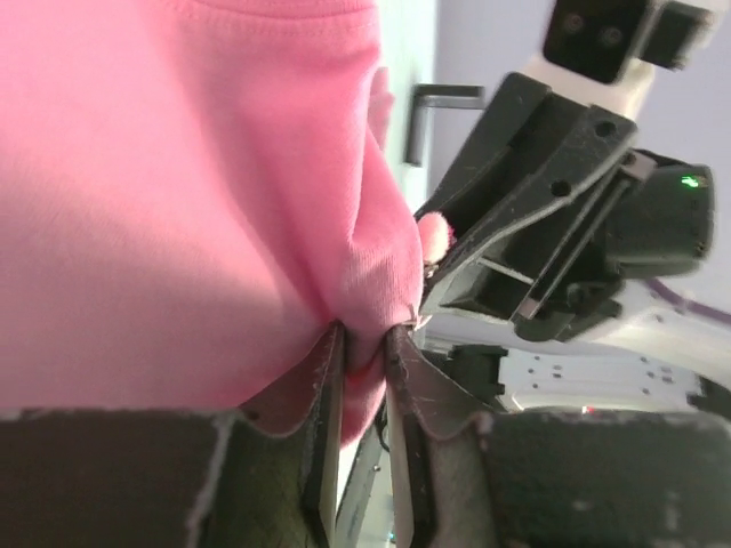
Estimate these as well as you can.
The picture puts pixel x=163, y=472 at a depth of 3.1 centimeters.
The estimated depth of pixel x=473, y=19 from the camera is 59.1 centimeters.
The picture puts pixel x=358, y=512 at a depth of 49.9 centimeters.
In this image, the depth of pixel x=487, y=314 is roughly 19.8 centimeters.
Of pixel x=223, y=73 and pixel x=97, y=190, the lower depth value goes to pixel x=97, y=190.
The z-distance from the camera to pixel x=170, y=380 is 11.6 centimeters.
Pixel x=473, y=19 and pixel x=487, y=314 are 54.1 centimeters apart.
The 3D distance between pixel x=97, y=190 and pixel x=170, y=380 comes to 5.2 centimeters.
